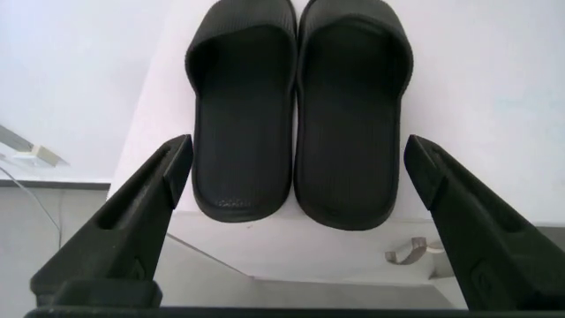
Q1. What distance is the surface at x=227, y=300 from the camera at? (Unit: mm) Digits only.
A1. 727

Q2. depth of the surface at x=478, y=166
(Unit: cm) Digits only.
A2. 21.0

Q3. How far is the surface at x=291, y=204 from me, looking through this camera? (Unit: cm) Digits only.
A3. 20.6

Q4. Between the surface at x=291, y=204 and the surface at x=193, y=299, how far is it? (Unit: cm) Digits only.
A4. 67.7

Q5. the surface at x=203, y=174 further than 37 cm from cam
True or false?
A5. False

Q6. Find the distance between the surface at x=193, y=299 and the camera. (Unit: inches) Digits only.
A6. 29.4

